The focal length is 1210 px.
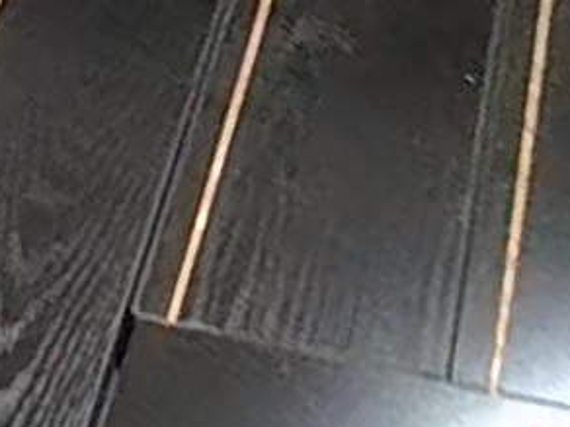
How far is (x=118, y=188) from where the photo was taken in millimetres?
722

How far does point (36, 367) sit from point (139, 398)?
6.1 cm

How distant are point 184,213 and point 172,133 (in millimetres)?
57

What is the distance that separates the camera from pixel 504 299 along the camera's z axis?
689mm

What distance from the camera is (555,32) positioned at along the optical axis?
770 millimetres

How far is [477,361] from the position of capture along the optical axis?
670mm

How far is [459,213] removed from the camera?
0.714m

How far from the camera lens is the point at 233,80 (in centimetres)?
75.9

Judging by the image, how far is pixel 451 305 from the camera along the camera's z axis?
68.8cm

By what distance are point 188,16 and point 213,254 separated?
17.4 centimetres

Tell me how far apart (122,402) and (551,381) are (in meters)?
0.230

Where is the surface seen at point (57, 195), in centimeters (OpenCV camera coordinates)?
(-13.6, -1.1, 72.3)

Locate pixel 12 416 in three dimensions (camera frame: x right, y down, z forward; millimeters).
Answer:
(-147, 109, 658)

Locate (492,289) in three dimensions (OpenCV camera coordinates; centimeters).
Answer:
(11.6, 4.2, 69.2)

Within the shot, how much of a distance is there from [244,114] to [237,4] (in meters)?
0.086

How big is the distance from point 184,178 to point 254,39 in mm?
112

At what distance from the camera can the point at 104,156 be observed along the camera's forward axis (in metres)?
0.733

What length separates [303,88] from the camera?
0.759m
